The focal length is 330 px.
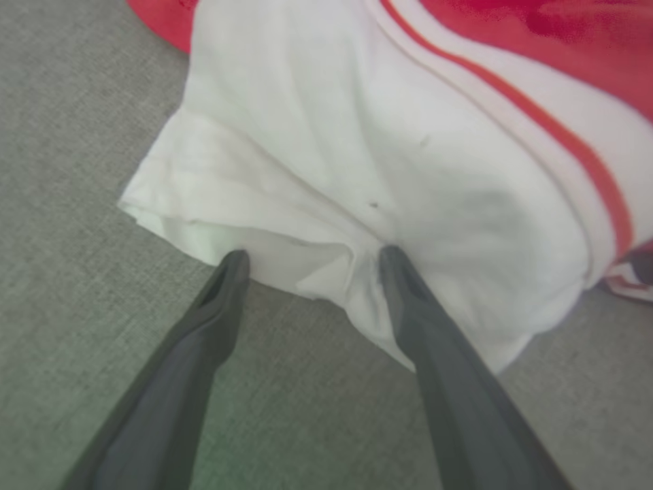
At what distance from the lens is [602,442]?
98mm

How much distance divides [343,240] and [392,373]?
40 mm

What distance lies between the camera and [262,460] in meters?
0.090

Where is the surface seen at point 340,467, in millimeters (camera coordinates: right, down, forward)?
(4, 60, 90)

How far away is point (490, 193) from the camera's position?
0.238ft

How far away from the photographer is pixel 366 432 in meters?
0.092

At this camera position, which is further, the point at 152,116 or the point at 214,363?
the point at 152,116

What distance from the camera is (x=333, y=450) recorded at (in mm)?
91

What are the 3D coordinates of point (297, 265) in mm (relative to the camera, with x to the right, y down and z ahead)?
(-9, 6, 99)

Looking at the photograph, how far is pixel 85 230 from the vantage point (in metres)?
0.100

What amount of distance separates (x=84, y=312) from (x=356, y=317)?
0.078m

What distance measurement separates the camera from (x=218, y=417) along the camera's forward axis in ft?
0.299

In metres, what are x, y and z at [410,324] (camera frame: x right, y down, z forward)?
(0.019, 0.019, 0.078)

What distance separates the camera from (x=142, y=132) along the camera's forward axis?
10.7 cm

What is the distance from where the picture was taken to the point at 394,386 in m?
0.094

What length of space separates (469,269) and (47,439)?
0.400ft

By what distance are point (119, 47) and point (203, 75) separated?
40 mm

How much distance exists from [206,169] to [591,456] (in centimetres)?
14.7

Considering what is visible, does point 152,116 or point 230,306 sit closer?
point 230,306
